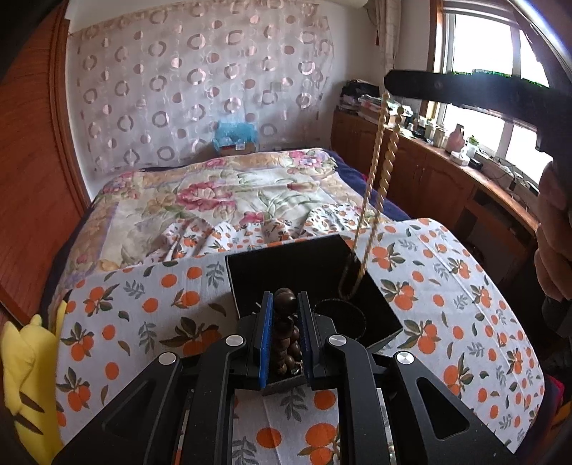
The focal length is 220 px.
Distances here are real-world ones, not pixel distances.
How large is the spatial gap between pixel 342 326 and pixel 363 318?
0.023 metres

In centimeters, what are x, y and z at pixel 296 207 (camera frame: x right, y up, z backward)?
(4.4, 14.6, -88.1)

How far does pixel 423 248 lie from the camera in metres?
0.321

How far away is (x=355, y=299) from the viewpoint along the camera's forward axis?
0.720 feet

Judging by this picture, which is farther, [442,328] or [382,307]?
[442,328]

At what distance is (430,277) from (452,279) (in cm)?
4.8

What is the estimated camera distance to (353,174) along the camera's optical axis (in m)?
1.182

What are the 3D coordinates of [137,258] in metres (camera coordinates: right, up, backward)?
(-0.494, -0.050, -0.611)

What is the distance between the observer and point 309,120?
6.024 feet

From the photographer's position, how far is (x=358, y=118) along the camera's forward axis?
5.288 feet

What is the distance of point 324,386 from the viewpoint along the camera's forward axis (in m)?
0.065

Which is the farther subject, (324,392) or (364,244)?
(364,244)

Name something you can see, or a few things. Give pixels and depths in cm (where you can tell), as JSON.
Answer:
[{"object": "twisted gold necklace", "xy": [375, 171]}, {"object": "cluttered wooden cabinet", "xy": [429, 168], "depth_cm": 113.4}, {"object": "floral quilt", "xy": [215, 192], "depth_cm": 95.0}, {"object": "open black box", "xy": [264, 271], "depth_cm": 22.8}, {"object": "yellow plush toy", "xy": [28, 375]}]

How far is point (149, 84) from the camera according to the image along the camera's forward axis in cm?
113.9

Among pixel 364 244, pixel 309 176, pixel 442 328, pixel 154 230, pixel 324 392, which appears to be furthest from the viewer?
pixel 309 176

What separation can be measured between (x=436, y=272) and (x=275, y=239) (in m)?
0.491

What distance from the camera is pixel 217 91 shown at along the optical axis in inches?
56.53

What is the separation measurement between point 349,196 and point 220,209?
1.922ft
